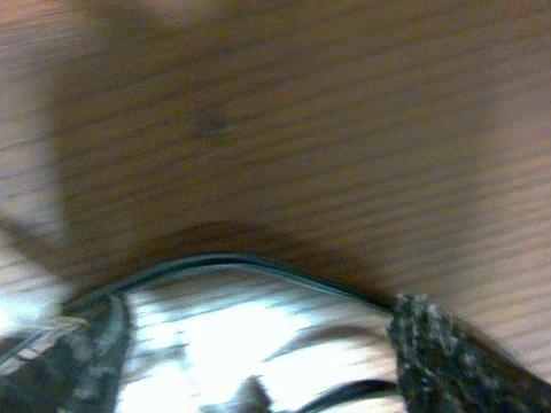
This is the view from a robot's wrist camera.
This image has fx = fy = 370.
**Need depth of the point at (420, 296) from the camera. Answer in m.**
0.107 m.

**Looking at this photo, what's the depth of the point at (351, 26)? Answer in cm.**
8.7 cm.

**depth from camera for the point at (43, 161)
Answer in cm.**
8.3 cm.

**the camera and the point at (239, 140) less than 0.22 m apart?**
Yes.

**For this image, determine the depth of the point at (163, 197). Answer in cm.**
8.9 cm.

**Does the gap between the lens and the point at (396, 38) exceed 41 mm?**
Yes.

